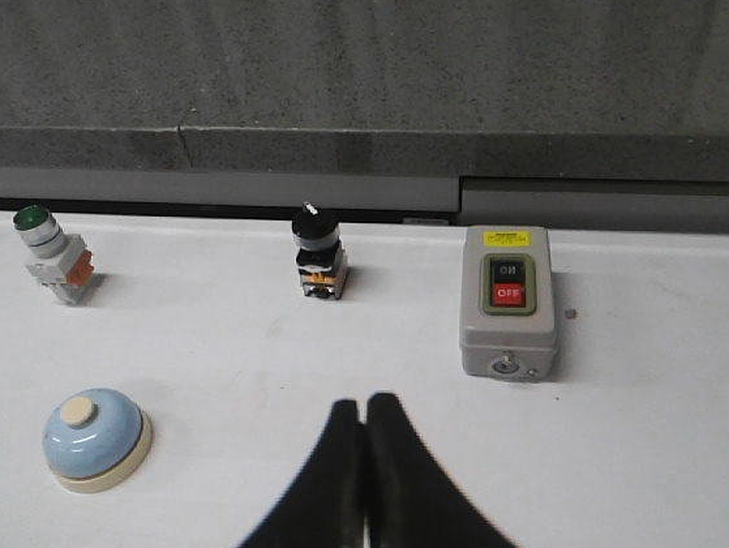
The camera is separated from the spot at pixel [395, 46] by 54 cm.
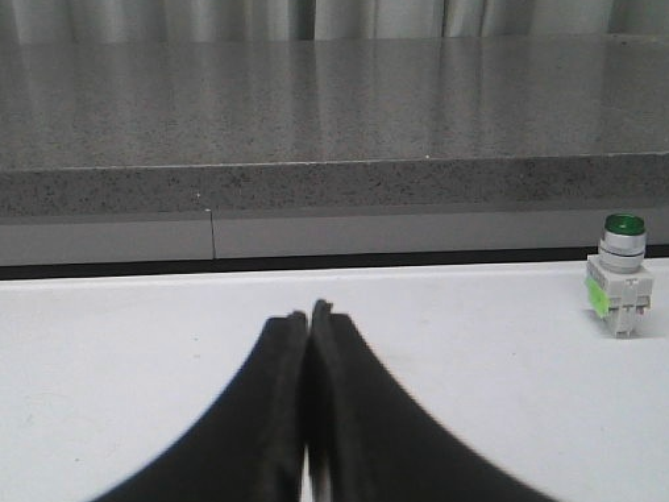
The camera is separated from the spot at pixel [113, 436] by 37 cm.
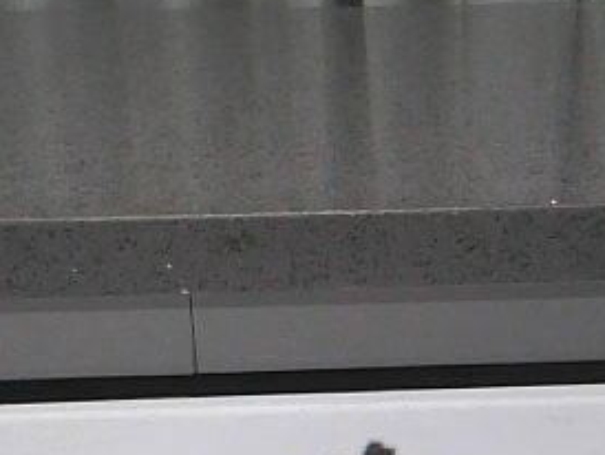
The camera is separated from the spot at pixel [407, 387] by 54 cm.
